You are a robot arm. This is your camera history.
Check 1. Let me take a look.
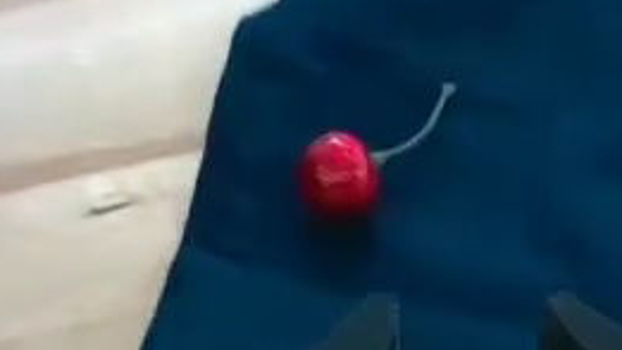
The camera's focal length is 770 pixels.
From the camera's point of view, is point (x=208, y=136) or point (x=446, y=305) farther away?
point (x=208, y=136)
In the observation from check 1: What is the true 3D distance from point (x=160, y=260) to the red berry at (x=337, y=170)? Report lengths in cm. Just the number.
5.9
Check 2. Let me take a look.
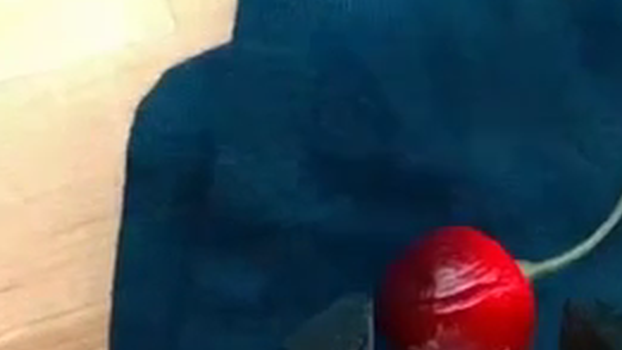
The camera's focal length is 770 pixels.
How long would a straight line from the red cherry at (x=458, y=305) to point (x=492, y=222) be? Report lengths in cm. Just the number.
1.6
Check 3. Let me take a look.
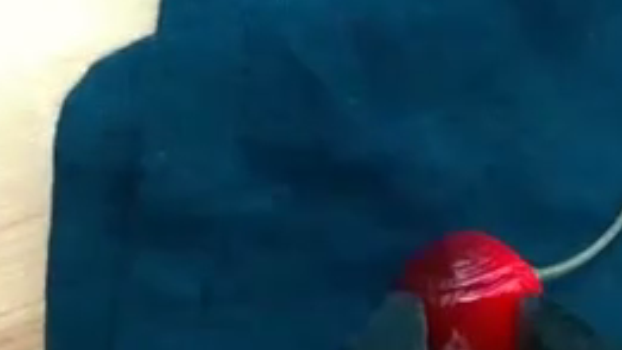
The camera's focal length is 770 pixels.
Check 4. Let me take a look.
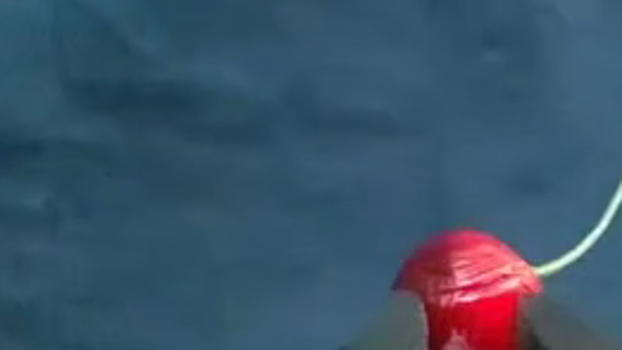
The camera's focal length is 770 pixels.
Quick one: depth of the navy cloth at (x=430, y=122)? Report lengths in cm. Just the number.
15.3
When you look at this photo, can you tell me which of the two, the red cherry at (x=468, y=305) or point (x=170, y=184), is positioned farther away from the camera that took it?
point (x=170, y=184)
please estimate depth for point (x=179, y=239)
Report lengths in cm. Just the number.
14.7
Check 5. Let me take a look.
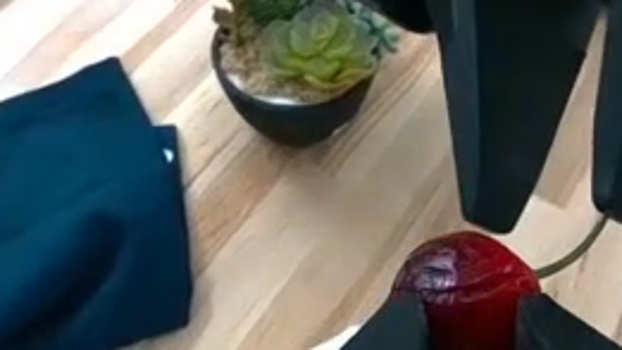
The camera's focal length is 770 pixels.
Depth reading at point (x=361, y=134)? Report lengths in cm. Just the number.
51.6
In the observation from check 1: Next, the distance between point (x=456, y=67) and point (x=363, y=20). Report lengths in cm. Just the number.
3.0
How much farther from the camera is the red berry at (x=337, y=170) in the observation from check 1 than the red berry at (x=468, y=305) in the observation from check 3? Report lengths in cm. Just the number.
10.0
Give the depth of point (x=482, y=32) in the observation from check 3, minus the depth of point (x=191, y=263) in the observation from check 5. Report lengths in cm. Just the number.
-36.0
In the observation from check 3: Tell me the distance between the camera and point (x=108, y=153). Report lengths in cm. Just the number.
10.7
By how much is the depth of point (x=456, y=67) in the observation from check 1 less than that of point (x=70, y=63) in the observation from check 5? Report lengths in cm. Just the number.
33.6
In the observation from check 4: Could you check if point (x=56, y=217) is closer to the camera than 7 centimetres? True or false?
false
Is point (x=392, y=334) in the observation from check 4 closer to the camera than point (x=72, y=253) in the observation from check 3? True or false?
true
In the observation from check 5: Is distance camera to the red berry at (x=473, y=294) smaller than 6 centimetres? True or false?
false
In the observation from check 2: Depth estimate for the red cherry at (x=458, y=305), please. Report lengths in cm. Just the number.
10.2
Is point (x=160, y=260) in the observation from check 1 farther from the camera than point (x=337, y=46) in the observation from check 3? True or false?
true
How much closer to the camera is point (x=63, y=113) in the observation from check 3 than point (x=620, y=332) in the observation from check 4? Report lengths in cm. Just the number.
4.6
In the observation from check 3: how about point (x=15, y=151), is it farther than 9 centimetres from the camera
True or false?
true
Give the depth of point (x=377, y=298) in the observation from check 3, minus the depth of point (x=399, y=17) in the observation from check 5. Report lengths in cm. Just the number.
-12.3
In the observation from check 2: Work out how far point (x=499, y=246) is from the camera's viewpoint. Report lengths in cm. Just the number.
11.1
